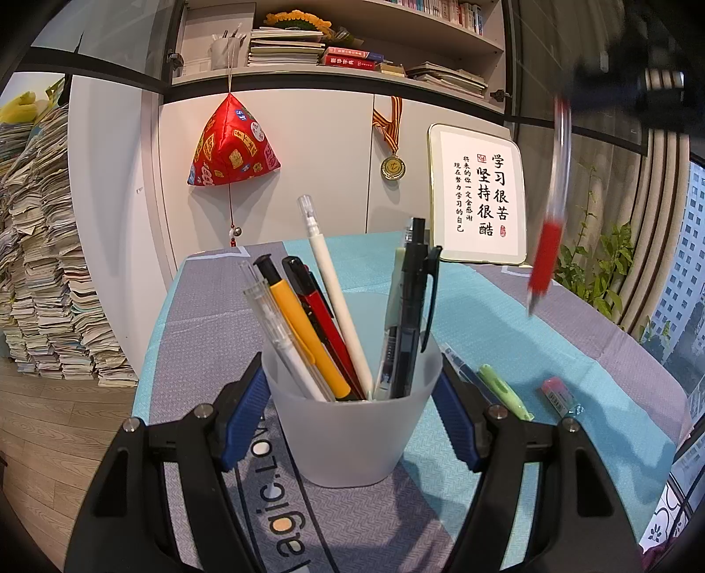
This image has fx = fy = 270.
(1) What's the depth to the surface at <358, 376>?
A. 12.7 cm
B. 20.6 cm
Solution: A. 12.7 cm
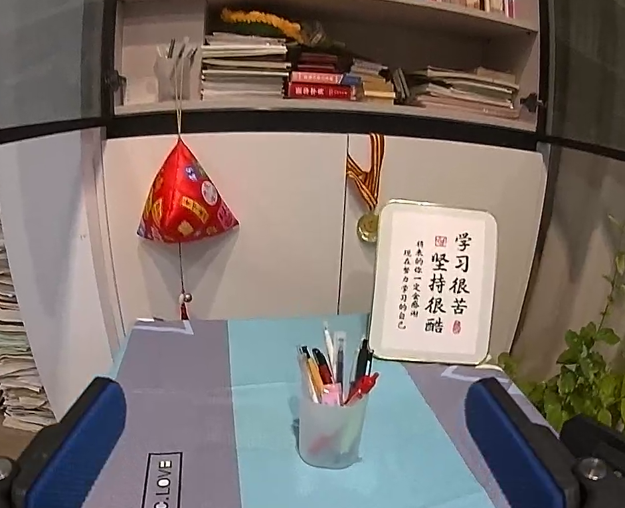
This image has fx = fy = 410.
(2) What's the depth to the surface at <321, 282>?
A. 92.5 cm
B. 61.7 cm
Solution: A. 92.5 cm
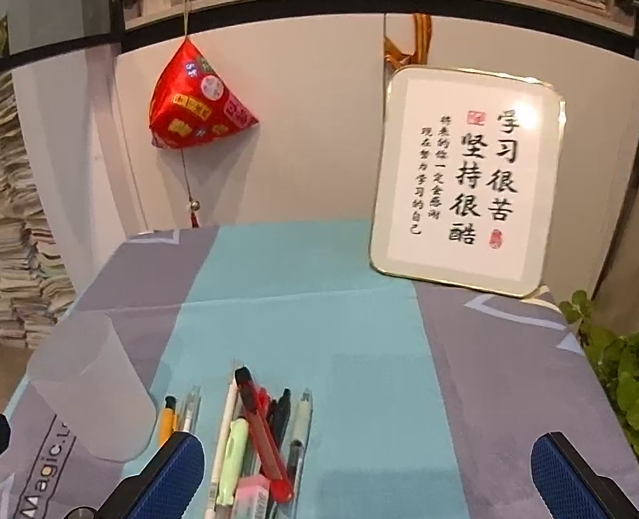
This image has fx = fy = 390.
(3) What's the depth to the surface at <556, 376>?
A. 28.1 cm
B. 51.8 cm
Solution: A. 28.1 cm
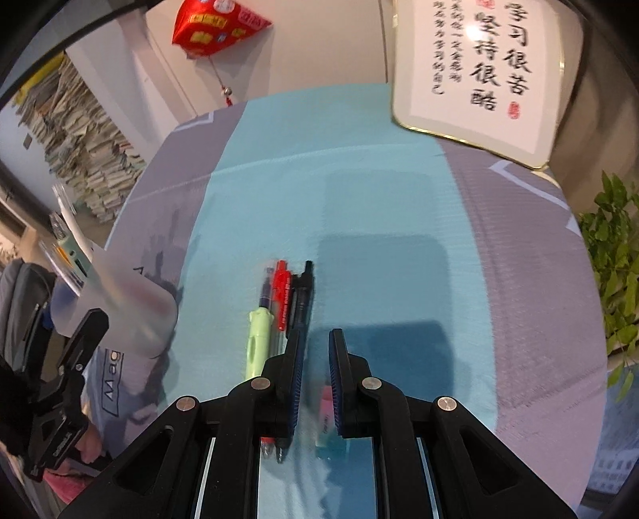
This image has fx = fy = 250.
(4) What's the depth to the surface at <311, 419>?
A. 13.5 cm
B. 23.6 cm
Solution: A. 13.5 cm
